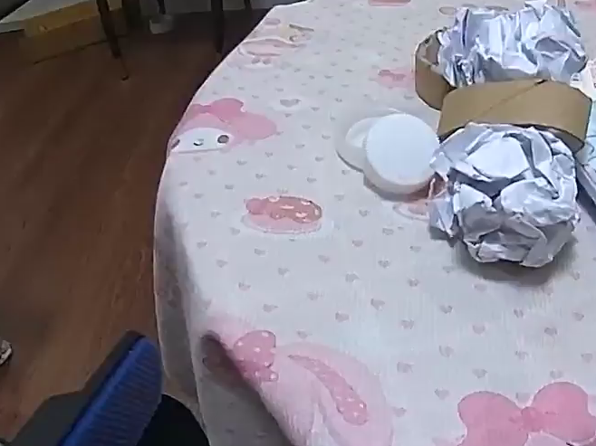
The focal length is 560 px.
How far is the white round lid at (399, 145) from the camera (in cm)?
22.4
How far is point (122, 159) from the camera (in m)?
1.118
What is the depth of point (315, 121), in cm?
25.6
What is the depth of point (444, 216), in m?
0.193
